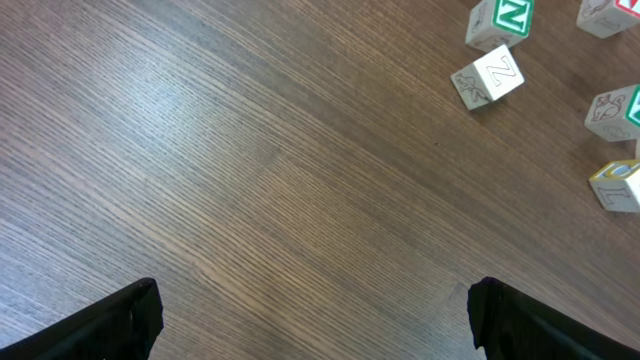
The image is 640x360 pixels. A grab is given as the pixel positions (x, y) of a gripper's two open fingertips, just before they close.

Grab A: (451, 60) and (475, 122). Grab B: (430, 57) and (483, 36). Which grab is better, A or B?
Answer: A

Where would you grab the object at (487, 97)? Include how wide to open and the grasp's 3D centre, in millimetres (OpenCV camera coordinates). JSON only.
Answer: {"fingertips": [[430, 56], [520, 108]], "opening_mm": 84, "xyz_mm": [119, -75, 248]}

